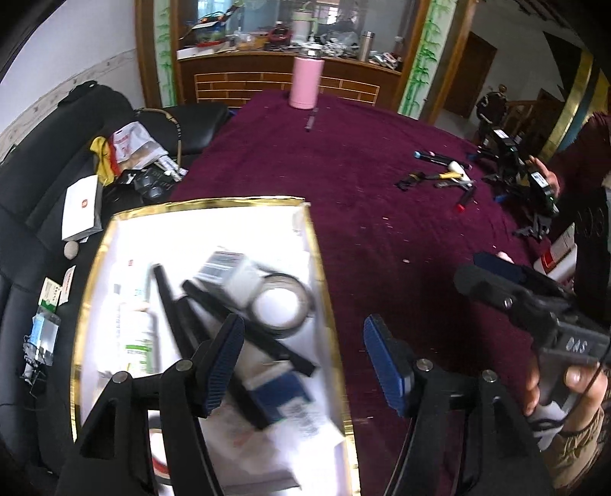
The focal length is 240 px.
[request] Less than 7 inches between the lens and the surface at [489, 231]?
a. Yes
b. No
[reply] b. No
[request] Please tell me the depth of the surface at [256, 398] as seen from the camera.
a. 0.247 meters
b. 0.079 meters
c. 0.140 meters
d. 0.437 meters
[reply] c. 0.140 meters
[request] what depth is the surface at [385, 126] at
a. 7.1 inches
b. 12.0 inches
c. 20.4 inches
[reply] c. 20.4 inches
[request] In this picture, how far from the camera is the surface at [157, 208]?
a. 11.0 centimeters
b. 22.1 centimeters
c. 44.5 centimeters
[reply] b. 22.1 centimeters
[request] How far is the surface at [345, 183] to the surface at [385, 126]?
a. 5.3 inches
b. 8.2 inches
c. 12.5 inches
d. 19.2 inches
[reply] c. 12.5 inches
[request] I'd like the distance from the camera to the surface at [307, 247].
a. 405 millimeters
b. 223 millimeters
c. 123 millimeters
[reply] b. 223 millimeters
